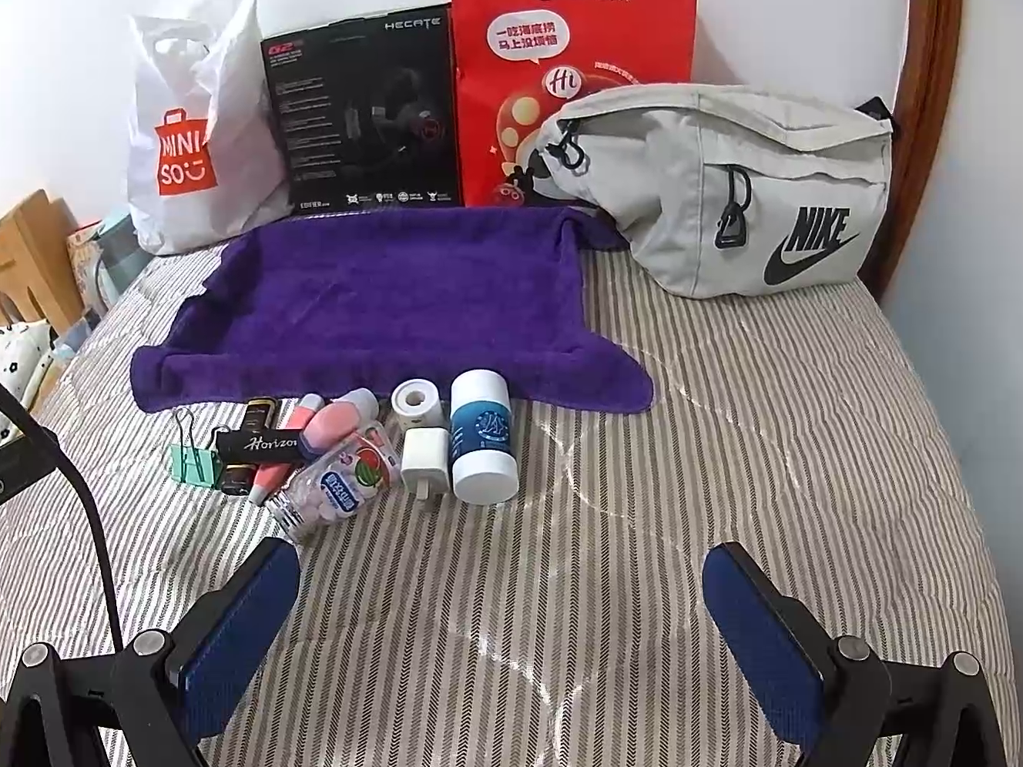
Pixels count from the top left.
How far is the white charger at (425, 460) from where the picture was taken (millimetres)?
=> Approx. 258 mm.
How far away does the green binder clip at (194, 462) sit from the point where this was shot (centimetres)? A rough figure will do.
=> Approx. 27 cm.
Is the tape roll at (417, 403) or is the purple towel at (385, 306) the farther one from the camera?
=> The purple towel.
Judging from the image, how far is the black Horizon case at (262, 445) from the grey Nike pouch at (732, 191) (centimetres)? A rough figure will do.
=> Approx. 38 cm.
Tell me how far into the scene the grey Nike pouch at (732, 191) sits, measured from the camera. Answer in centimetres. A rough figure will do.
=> Approx. 30 cm.
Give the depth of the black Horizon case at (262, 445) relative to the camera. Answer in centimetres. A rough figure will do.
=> Approx. 27 cm.
